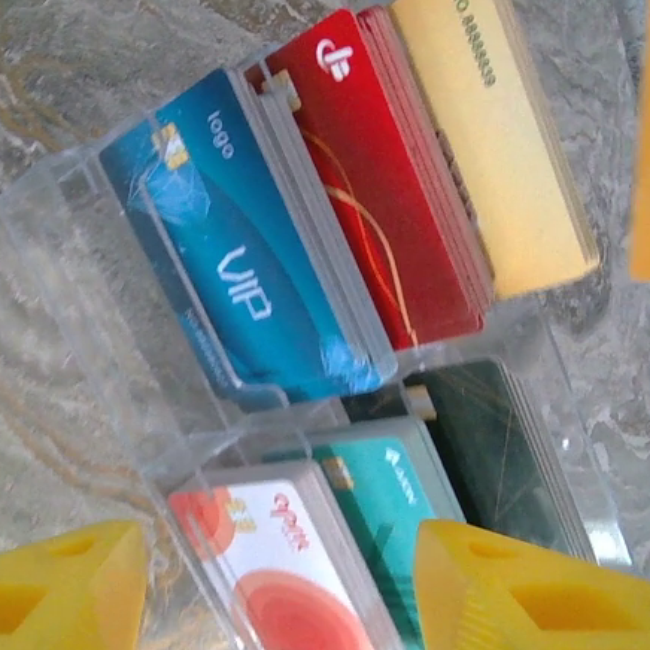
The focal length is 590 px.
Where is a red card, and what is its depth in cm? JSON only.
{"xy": [374, 185], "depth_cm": 15.7}
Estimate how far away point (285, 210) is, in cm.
15.2
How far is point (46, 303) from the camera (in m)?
0.187
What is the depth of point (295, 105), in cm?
15.8
